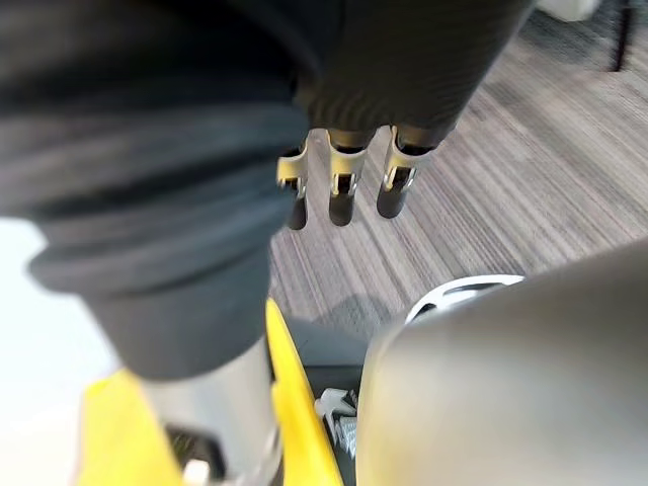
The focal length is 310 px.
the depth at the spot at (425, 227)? 63.3 centimeters
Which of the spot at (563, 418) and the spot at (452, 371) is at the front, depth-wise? the spot at (563, 418)
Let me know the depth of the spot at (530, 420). 6.6 centimeters
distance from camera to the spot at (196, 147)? 4.4 centimeters
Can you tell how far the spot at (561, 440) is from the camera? 6.1 centimeters
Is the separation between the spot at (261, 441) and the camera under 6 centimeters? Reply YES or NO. NO
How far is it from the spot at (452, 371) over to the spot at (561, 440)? 3.0 centimeters
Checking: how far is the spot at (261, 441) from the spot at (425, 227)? 61.4 centimeters
